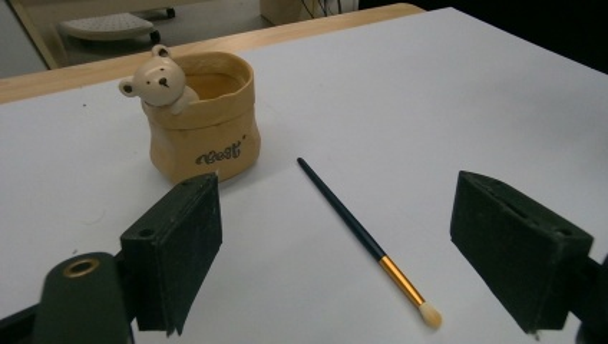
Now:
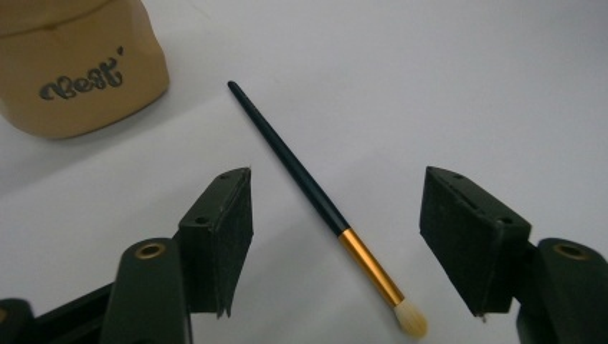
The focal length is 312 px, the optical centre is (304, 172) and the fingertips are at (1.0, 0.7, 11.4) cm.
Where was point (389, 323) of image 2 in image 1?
[416, 317]
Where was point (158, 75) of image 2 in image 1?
[255, 151]
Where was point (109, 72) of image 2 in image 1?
[235, 149]
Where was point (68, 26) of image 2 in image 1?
[226, 124]
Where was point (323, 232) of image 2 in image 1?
[367, 259]
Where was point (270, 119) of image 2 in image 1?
[325, 181]
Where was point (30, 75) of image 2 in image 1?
[197, 149]
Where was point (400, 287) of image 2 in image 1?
[422, 295]
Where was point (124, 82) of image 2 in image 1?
[239, 155]
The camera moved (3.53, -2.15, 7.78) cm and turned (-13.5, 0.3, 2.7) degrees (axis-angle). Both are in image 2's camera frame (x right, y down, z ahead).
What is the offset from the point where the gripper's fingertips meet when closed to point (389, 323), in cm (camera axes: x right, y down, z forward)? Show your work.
In image 1: (416, 317)
Lens distortion: small
Corrected for the turn = (416, 317) rotated by (13.5, -0.3, -2.7) degrees = (411, 230)
Parallax in y = 230 − 323 = -93 px
Pixels from centre = 230 − 172 = 58 px
Depth = (focal length × move down − pixels from centre × move ahead) / parallax = (312 × (-2.15) − 58 × 7.78) / (-93) = (-670.8 − 451.24) / (-93) = -1122.04 / (-93) = 12.1 cm
Right of the camera = (x − centre x) × depth / focal length = (389 − 304) × 12.1 / 312 = 3.3 cm
Down from the camera = (y − centre y) × depth / focal length = (323 − 172) × 12.1 / 312 = 5.9 cm
Offset = (right, down, depth) − fingertips = (3.3, 5.9, 12.1) − (1.0, 0.7, 11.4) = (2.3, 5.2, 0.7) cm
Is that point where the fingertips would close? no
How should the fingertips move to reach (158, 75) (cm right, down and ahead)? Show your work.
In image 1: (255, 151)
Lens distortion: small
Corrected for the turn = (255, 151) rotated by (13.5, -0.3, -2.7) degrees = (248, 77)
Parallax in x = 248 − 158 = 90 px
Pixels from centre = 248 − 304 = -56 px
Depth = (focal length × move right − pixels from centre × move ahead) / parallax = (312 × 3.53 − (-56) × 7.78) / 90 = (1101.36 − (-435.68)) / 90 = 1537.04 / 90 = 17.1 cm
Right of the camera = (x − centre x) × depth / focal length = (158 − 304) × 17.1 / 312 = -8.0 cm
Down from the camera = (y − centre y) × depth / focal length = (75 − 172) × 17.1 / 312 = -5.3 cm
Offset = (right, down, depth) − fingertips = (-8.0, -5.3, 17.1) − (1.0, 0.7, 11.4) = (-9.0, -6.0, 5.7) cm
Is that point where the fingertips would close? no
